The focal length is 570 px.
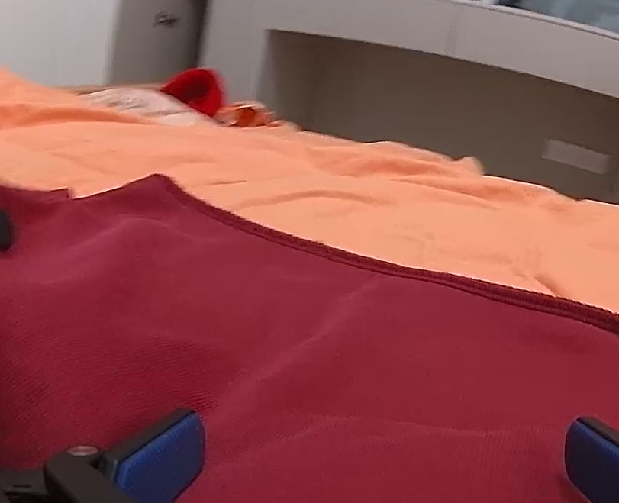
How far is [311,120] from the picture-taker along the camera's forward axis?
8.172 ft

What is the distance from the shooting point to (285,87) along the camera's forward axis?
2239 millimetres

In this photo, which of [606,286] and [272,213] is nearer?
[606,286]

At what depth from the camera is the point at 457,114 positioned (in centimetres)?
222.1

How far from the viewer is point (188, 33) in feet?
7.841

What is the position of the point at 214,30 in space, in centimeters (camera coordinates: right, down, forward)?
(-39.2, -86.5, 209.2)

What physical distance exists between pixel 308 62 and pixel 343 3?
492mm

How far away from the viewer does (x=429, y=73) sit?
7.312 ft

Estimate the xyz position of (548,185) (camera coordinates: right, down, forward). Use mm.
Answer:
(941, -276, 2109)

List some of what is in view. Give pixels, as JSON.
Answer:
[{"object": "garment", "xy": [379, 335]}, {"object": "grey window shelf", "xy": [456, 22]}]

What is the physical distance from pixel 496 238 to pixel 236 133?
36.9cm

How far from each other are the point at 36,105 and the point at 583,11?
92.30 inches

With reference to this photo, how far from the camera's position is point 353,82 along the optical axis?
7.838 feet

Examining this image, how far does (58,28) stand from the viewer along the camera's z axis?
182.8cm

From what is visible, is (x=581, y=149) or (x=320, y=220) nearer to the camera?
(x=320, y=220)

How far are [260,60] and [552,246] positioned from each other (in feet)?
5.832

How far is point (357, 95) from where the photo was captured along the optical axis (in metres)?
2.394

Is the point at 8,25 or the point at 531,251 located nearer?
the point at 531,251
